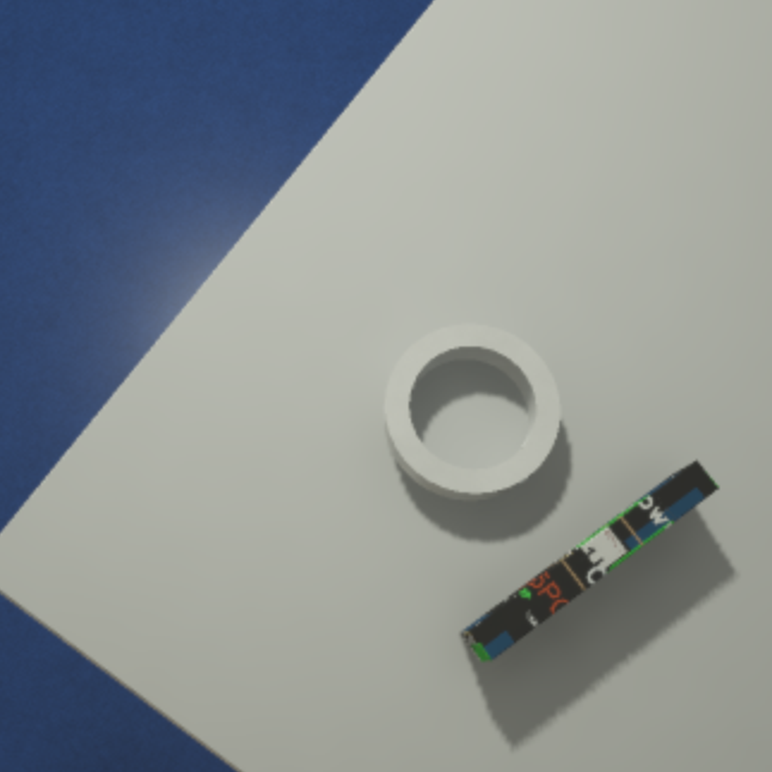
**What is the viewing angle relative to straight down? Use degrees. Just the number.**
18

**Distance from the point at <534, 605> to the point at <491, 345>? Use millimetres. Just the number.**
158

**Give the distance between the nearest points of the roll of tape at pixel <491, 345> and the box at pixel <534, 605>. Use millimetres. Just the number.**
49

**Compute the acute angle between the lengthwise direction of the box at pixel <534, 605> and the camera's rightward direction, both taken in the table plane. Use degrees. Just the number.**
36

